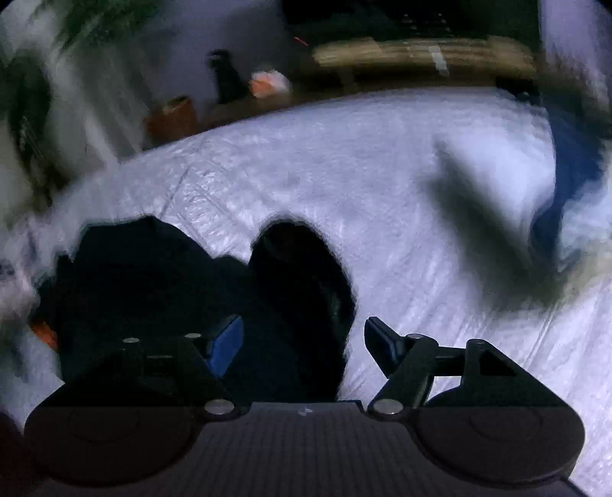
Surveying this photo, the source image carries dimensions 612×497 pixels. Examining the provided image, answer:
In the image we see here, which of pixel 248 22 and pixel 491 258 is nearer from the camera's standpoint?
pixel 491 258

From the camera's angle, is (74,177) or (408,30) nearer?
(408,30)

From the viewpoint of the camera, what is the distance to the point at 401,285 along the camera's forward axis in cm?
24.4

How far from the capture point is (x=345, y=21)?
0.70 meters

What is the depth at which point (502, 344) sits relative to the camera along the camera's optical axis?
18.5 centimetres

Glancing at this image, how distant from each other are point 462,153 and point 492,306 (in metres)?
0.15

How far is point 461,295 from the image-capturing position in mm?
221

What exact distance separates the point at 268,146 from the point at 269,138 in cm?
3.0

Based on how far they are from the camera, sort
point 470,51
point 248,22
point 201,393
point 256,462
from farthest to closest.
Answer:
point 248,22 > point 470,51 > point 201,393 > point 256,462

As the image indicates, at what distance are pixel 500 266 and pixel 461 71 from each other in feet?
2.83

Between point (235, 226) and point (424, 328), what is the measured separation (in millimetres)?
244

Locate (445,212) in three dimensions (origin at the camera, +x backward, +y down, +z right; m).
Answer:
(-0.280, -0.054, 0.147)

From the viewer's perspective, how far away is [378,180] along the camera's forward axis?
0.33m

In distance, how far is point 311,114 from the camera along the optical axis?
0.48 metres

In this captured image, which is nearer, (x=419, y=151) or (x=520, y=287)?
(x=520, y=287)

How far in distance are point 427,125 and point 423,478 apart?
463mm

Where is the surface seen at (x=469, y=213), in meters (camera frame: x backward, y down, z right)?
(-0.270, -0.053, 0.173)

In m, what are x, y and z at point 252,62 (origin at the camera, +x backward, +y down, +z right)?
(-0.979, -0.851, -0.237)

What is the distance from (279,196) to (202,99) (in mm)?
1093

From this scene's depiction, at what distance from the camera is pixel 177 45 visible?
89.2cm

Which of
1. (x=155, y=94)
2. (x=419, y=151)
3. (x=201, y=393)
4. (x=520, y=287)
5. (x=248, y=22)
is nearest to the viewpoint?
(x=201, y=393)

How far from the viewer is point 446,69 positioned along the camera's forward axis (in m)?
0.70

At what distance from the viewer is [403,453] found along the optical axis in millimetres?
42
